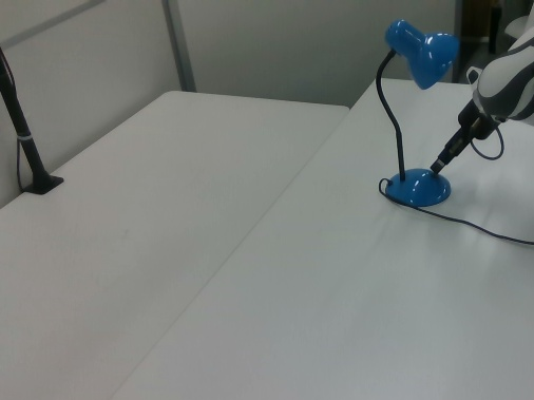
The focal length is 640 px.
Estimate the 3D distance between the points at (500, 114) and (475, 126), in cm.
16.0
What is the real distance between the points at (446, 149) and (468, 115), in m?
0.07
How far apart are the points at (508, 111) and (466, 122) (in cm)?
17.8
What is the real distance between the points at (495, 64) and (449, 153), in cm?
24.0
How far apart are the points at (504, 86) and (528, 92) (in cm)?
4.0
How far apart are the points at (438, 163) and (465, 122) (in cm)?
12.0
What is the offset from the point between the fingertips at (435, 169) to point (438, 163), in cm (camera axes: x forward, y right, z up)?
-2.6, 0.3, 1.0
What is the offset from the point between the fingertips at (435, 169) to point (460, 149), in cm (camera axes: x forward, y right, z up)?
-6.9, 4.1, 3.2
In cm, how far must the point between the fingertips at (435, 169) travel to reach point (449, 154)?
9.6
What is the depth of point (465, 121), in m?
1.25
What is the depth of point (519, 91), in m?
1.04
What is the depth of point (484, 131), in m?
1.25
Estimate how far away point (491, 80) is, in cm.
106.2
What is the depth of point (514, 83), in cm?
103.8
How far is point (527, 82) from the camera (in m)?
1.03
